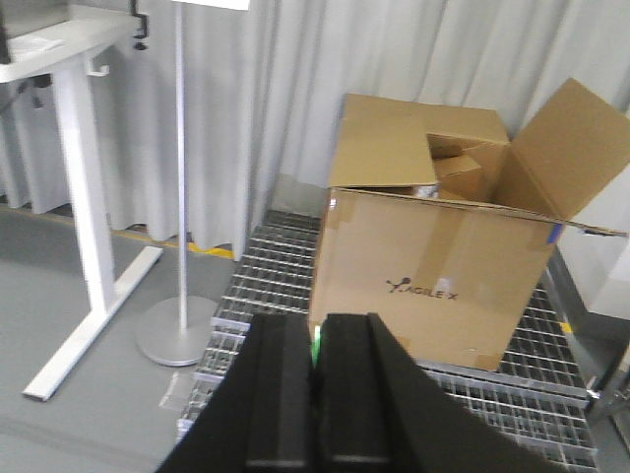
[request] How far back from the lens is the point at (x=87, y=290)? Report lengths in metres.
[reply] 1.595 m
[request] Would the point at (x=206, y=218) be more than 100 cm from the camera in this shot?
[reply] yes
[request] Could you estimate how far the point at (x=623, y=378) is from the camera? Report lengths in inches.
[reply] 49.9 in
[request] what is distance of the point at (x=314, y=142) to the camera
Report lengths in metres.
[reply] 1.695 m
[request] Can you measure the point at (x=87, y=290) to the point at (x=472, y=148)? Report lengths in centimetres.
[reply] 128.0 cm
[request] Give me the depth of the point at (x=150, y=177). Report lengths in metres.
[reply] 1.698 m
